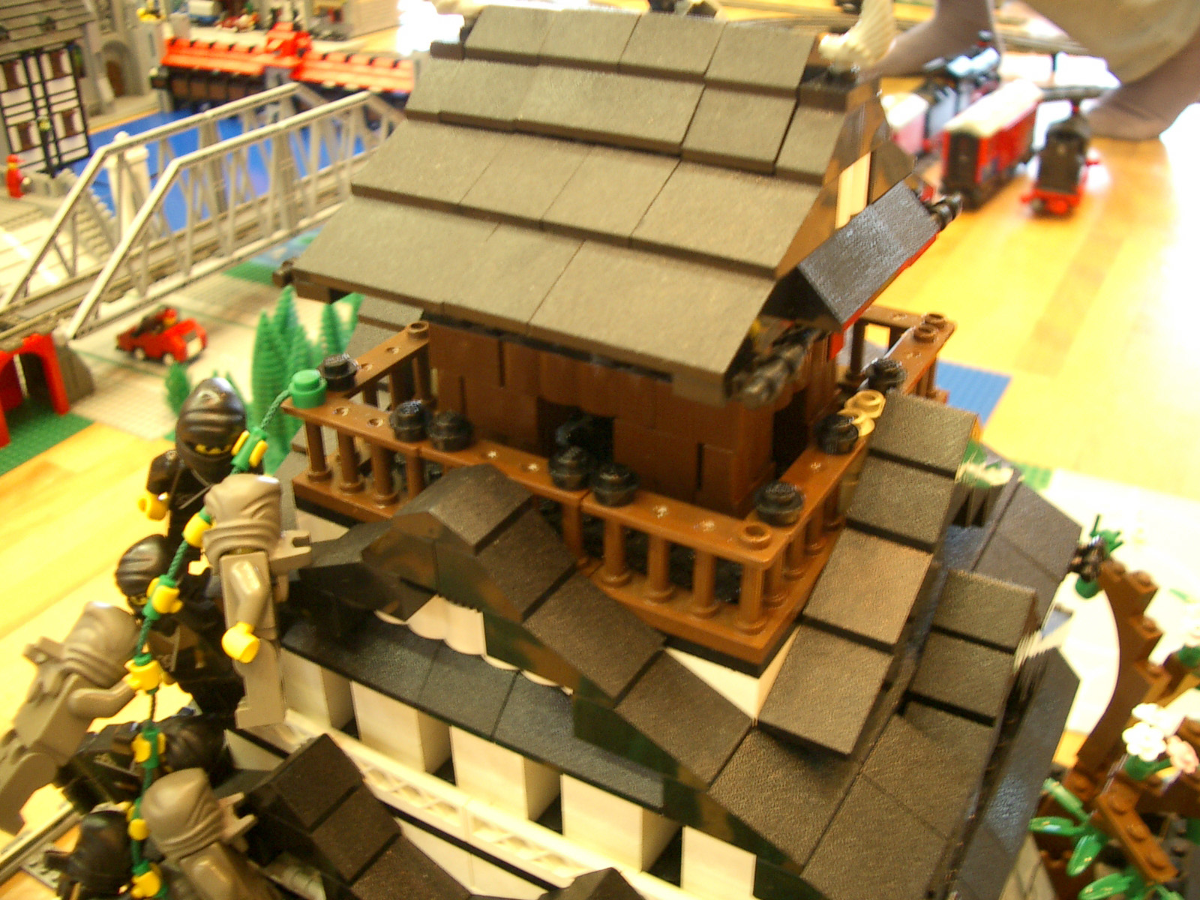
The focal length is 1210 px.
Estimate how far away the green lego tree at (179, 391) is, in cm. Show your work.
Opposite edges: (174, 362), (178, 413)
True span ≈ 4.0 cm
Apparent span = √((178 - 174)² + (413 - 362)²) = 51 px
Distance from the camera = focal length × true span / apparent span = 1210 × 4.0 / 51 = 94.9 cm
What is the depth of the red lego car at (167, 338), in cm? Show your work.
Opposite edges: (117, 335), (206, 342)
True span ≈ 7.6 cm
Apparent span = √((206 - 117)² + (342 - 335)²) = 89 px
Distance from the camera = focal length × true span / apparent span = 1210 × 7.6 / 89 = 103.3 cm
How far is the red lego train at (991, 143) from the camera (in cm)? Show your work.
Opposite edges: (942, 188), (1041, 89)
True span ≈ 15.9 cm
Apparent span = √((1041 - 942)² + (188 - 89)²) = 140 px
Distance from the camera = focal length × true span / apparent span = 1210 × 15.9 / 140 = 137.4 cm
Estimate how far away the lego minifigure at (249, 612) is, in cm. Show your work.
Opposite edges: (235, 474), (281, 722)
True span ≈ 4.4 cm
Apparent span = √((281 - 235)² + (722 - 474)²) = 252 px
Distance from the camera = focal length × true span / apparent span = 1210 × 4.4 / 252 = 21.1 cm
